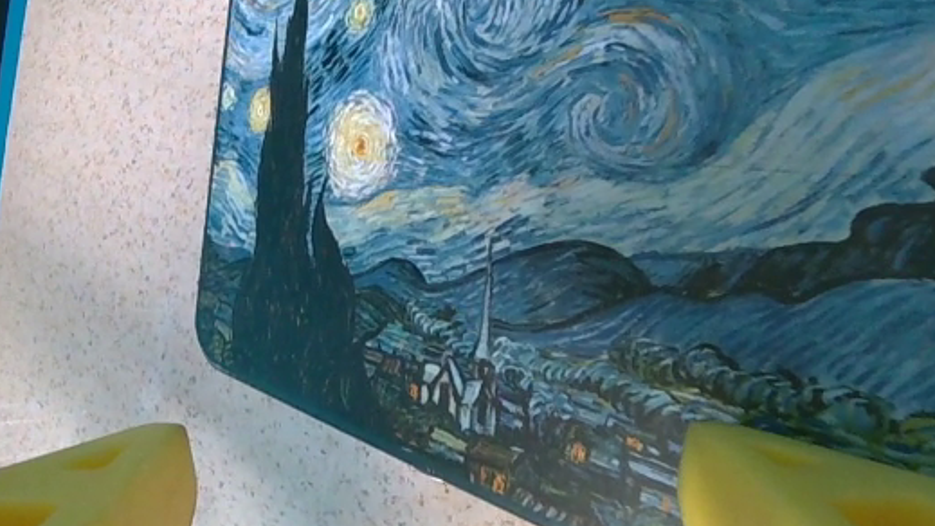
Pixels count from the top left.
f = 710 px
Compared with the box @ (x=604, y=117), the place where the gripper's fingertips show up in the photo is lower.
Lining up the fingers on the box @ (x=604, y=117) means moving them 26 mm to the right and 34 mm up.
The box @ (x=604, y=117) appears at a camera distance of 111 mm.
